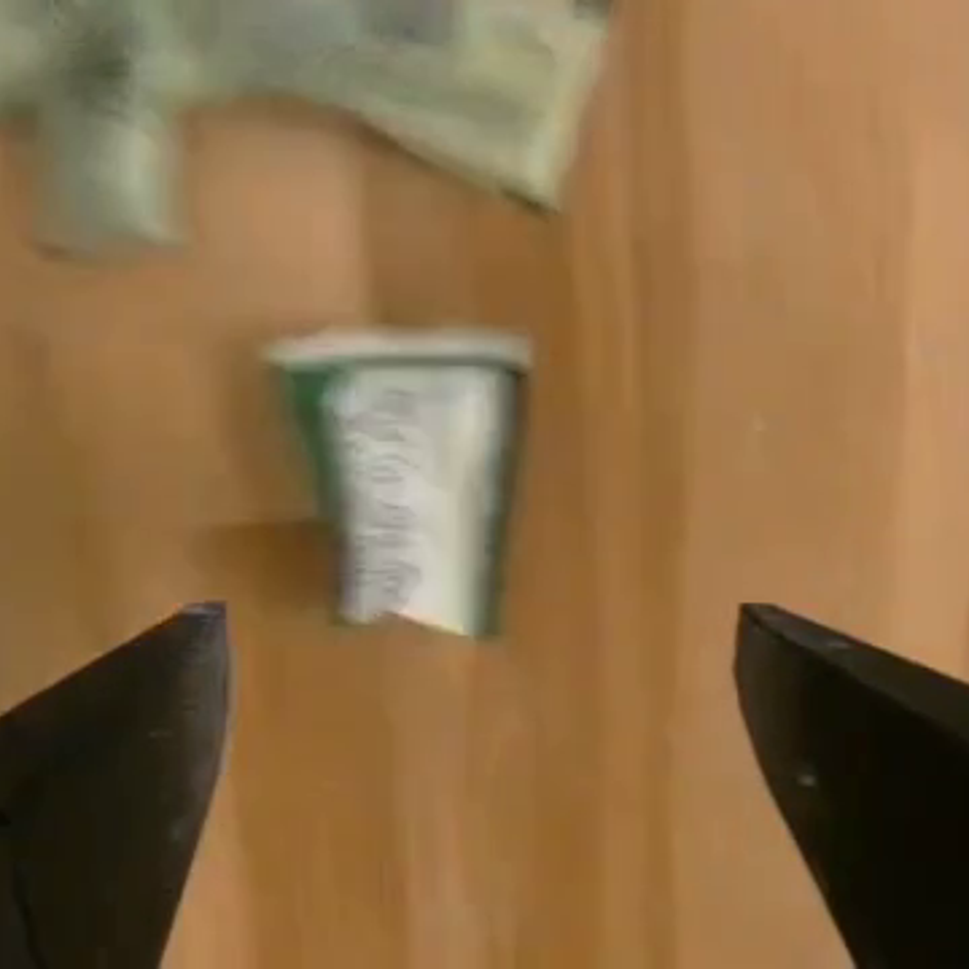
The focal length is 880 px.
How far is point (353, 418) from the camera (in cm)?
14.3
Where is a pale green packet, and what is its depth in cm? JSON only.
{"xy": [402, 394], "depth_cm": 14.2}
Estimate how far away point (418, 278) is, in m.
0.141
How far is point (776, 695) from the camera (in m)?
0.097
